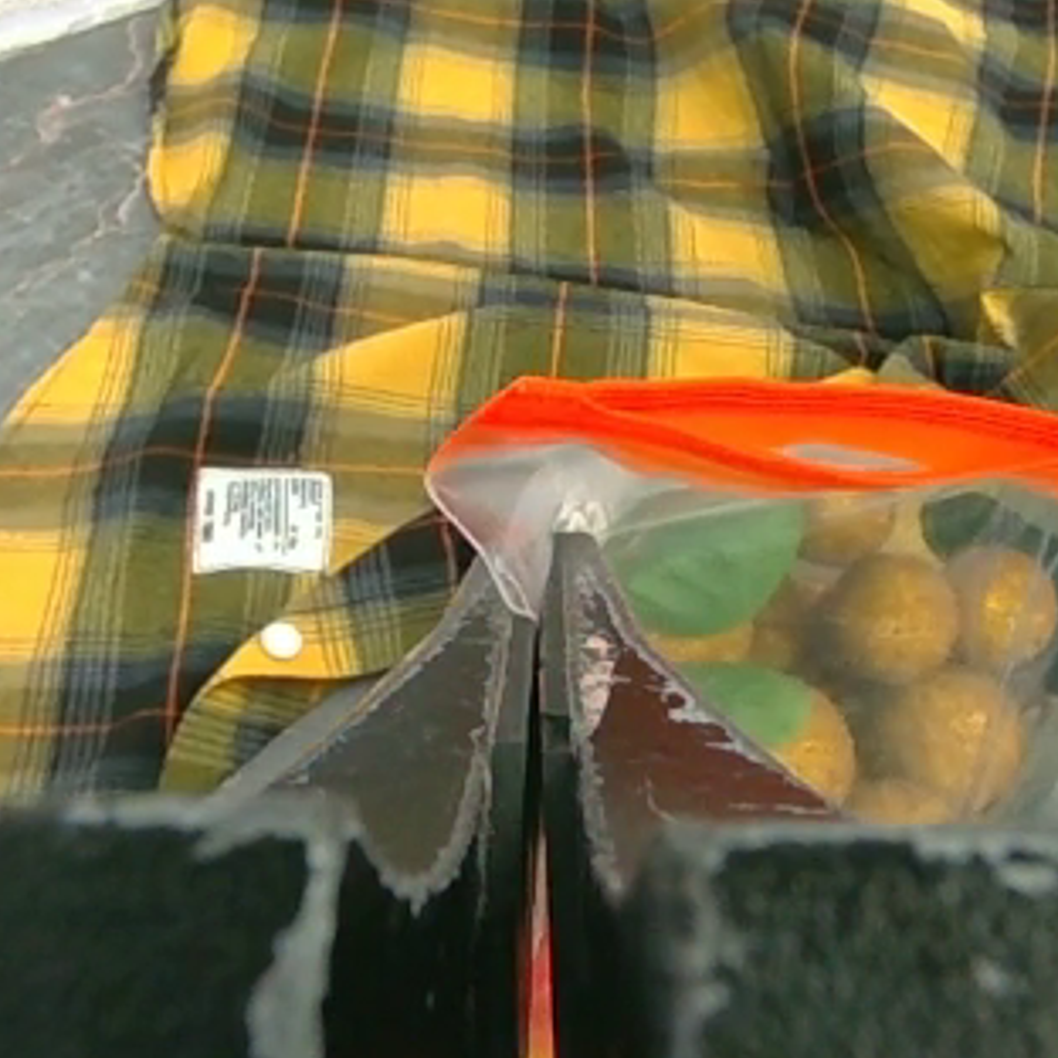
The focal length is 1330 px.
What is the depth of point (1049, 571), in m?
0.219
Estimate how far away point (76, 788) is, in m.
0.397
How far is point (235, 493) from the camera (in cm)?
47.4
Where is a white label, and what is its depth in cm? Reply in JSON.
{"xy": [256, 517], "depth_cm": 46.6}
